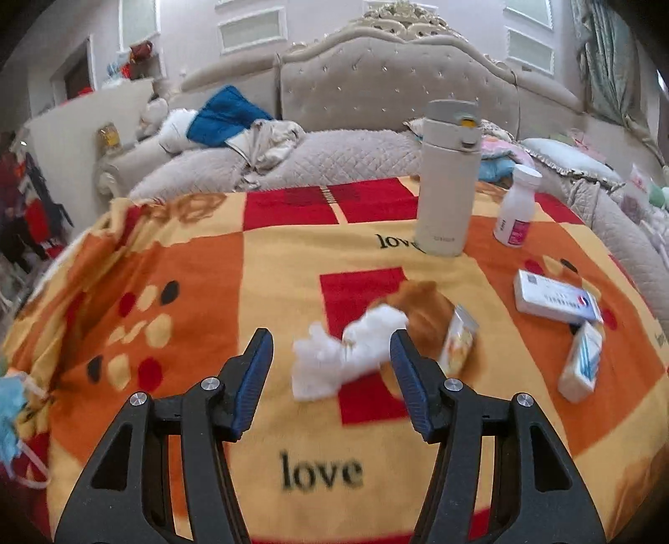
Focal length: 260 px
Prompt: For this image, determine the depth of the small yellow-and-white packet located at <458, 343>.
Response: Approximately 17.3 cm.

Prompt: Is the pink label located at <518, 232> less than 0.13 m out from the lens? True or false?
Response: false

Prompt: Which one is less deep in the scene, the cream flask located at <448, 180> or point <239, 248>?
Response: It looks like the cream flask located at <448, 180> is nearer.

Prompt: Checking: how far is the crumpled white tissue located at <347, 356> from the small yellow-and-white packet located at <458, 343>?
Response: Around 8.7 cm, point to point.

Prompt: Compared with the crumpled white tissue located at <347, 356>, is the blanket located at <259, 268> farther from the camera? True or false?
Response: true

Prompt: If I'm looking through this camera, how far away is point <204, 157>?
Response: Approximately 103.6 cm.

